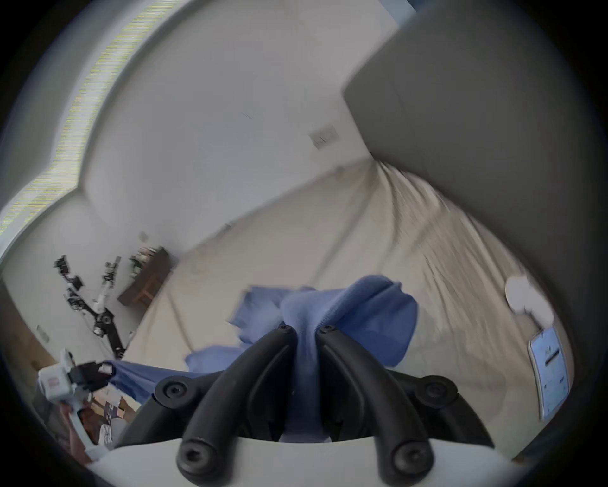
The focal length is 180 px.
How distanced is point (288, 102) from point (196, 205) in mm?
1167

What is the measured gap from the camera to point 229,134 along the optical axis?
1099 millimetres

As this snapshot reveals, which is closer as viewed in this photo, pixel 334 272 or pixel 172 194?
pixel 334 272

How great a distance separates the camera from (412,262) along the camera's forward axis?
379 mm

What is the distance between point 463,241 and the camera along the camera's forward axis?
0.330 m

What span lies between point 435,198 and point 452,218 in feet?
0.397

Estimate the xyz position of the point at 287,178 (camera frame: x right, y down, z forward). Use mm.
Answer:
(-124, -493, 1310)

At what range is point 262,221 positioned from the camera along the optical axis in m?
1.111

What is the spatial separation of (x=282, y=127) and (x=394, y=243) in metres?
1.098

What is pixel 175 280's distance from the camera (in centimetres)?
113.6

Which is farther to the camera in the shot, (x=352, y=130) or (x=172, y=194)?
(x=172, y=194)

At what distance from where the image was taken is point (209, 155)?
1186 millimetres

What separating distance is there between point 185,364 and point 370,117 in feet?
4.548

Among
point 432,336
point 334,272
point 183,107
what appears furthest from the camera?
point 183,107

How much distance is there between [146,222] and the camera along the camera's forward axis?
155.2cm

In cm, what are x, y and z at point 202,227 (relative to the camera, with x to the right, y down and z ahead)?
(-99.8, -16.1, 158.4)

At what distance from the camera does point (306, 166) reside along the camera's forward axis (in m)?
1.251

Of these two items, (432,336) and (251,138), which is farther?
(251,138)

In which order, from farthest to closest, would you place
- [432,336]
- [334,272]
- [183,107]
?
[183,107] → [334,272] → [432,336]

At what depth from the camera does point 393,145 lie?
2.369ft

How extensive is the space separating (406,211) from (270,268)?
51.6 cm

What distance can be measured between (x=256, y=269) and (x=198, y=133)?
1210 mm

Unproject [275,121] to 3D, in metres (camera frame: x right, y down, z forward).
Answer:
(-0.201, -0.846, 1.058)
